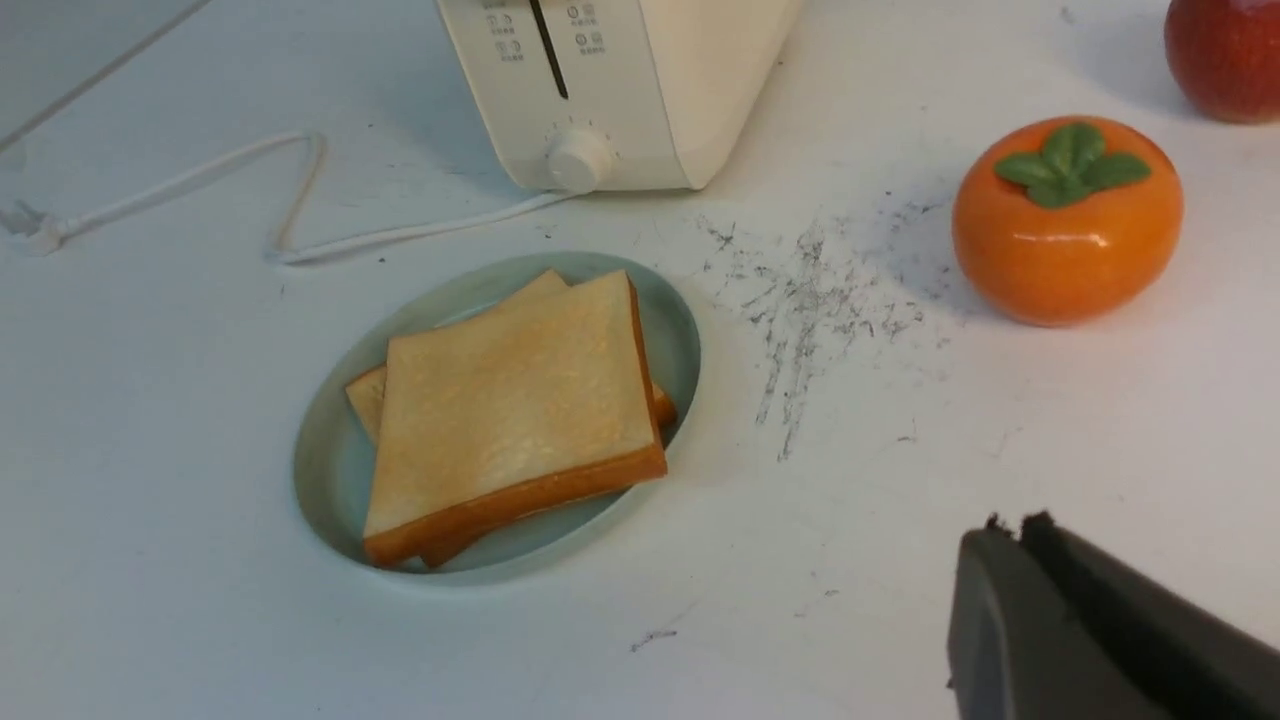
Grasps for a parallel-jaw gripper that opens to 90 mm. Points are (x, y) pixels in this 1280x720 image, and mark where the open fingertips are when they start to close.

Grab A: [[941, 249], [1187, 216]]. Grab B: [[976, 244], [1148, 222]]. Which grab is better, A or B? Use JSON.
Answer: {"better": "A", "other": "too_narrow"}

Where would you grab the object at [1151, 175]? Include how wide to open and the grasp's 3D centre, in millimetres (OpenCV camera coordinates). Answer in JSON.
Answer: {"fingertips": [[942, 232], [1193, 232]], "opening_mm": 90, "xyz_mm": [159, -57, 360]}

